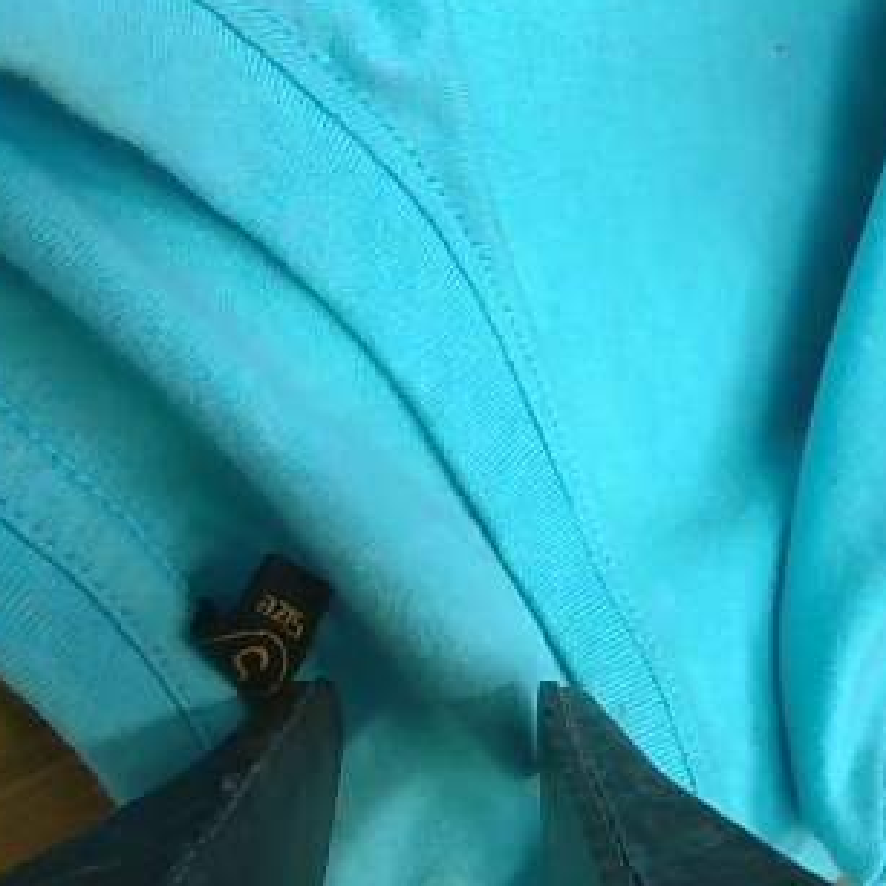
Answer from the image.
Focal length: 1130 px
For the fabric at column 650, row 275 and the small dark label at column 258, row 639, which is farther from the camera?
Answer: fabric
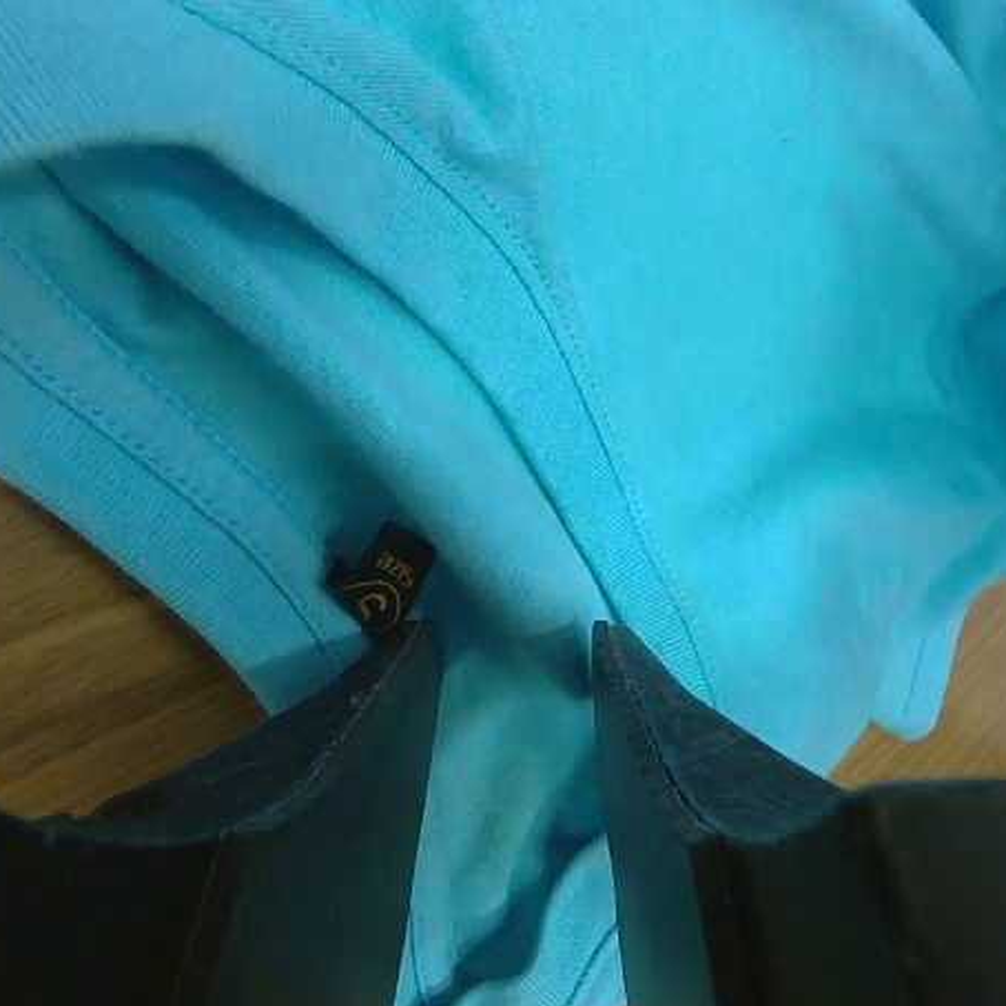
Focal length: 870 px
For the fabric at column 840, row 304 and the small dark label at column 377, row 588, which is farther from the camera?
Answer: fabric
